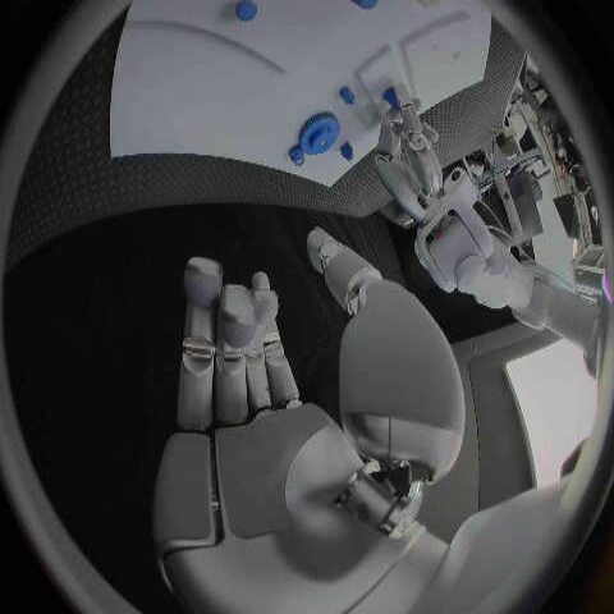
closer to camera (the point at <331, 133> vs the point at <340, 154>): The point at <331, 133>.
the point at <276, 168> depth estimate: 25 cm.
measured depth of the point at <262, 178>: 26 cm.
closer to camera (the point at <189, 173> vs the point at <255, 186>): The point at <189, 173>.
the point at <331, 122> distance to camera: 18 cm.
